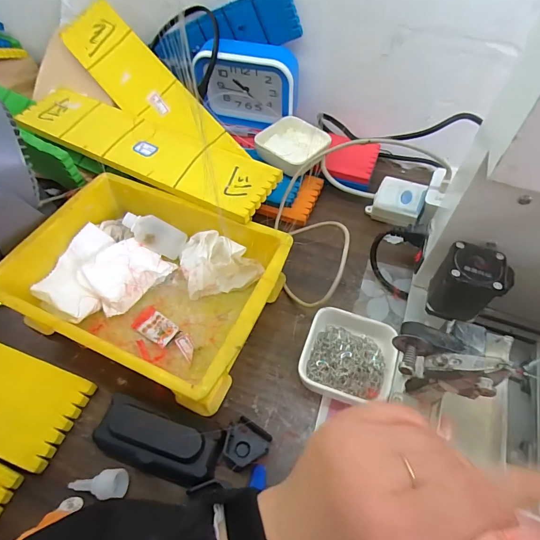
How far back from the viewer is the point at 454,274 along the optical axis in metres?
0.287

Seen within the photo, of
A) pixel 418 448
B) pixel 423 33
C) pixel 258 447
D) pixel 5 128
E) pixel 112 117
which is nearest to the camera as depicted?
pixel 418 448

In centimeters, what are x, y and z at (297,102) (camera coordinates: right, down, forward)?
(4.0, -24.0, 52.0)

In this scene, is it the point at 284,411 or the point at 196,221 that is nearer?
the point at 284,411

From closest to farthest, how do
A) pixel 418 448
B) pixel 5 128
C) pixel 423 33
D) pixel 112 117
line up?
pixel 418 448 < pixel 5 128 < pixel 423 33 < pixel 112 117

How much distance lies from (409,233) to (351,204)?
121mm

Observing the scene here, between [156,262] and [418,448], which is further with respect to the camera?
[156,262]

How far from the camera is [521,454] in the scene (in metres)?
0.287

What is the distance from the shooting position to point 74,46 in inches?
19.55

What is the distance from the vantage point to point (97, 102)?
0.488 metres

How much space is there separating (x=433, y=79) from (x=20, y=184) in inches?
19.07

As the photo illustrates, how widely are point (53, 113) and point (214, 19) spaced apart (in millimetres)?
242

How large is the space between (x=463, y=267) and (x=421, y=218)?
132 millimetres

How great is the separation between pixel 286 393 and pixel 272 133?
1.119 ft

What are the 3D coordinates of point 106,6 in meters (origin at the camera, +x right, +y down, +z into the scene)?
(-0.225, -0.361, 0.495)

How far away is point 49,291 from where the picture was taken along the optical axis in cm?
36.6

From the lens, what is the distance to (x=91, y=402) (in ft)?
1.116

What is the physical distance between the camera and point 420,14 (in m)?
0.414

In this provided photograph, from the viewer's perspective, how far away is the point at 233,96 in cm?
53.5

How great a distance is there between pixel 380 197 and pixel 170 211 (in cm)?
25.6

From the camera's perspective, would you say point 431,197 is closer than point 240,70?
Yes

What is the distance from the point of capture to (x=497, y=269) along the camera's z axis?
0.942ft

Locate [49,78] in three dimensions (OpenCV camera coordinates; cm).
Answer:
(-31.5, -27.3, 51.6)
